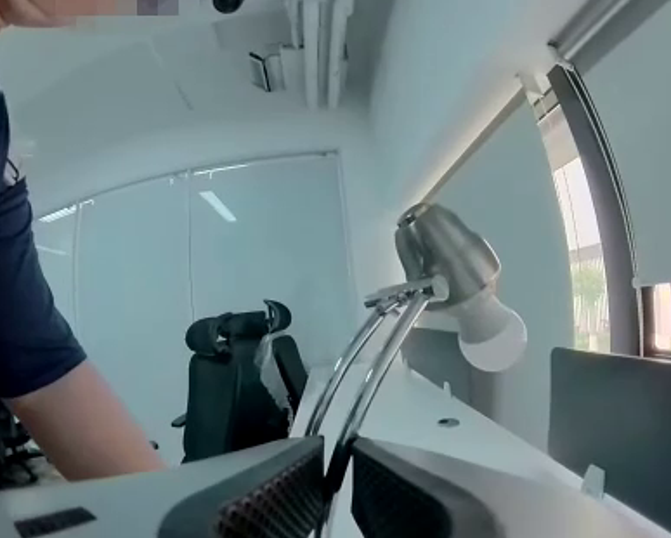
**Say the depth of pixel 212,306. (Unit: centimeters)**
I'd say 180.3 centimeters.

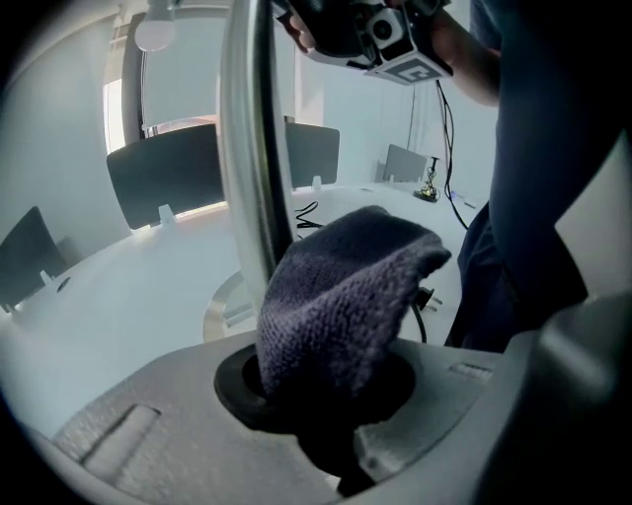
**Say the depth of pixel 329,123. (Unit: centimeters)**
I'd say 54.4 centimeters.

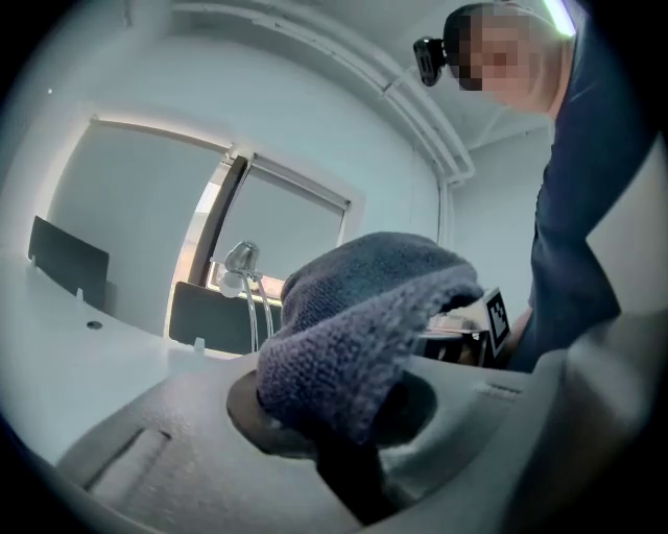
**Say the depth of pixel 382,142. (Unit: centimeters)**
I'd say 116.3 centimeters.

